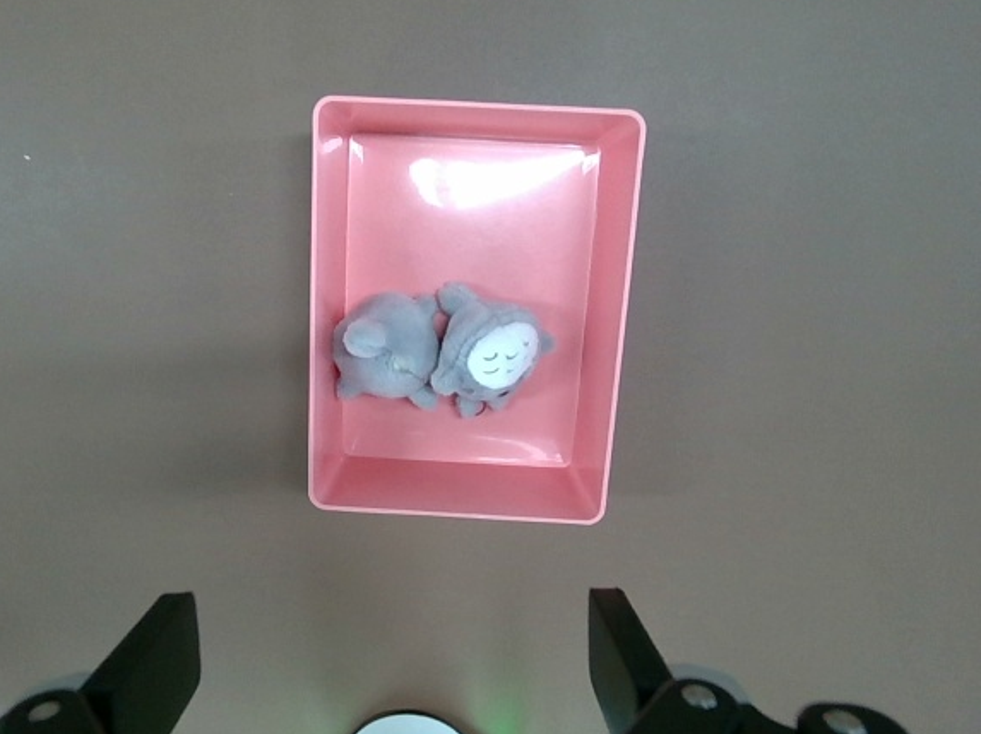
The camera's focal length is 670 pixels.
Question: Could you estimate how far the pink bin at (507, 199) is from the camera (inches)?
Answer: Somewhere near 22.9 in.

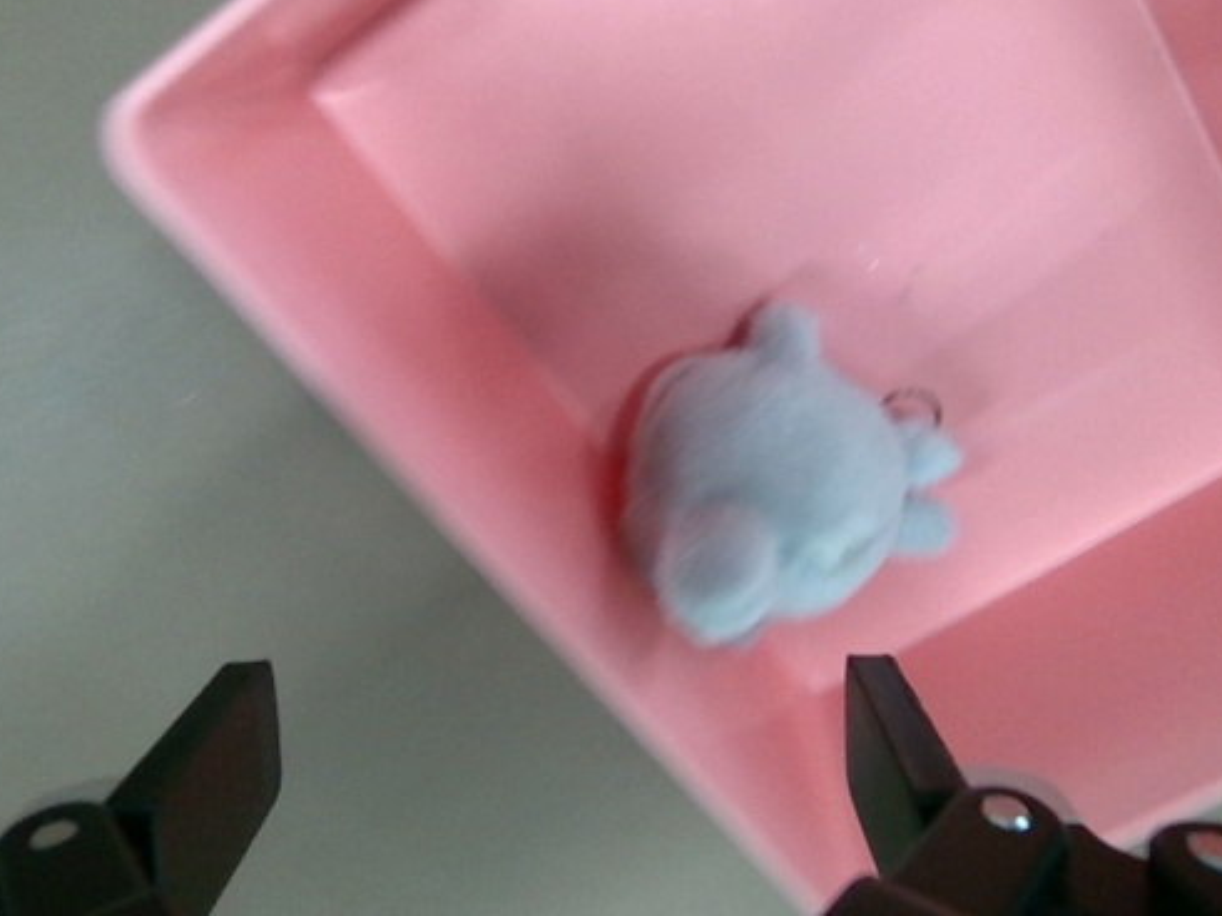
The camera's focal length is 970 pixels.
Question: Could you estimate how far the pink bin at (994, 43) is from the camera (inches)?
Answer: Somewhere near 11.2 in.

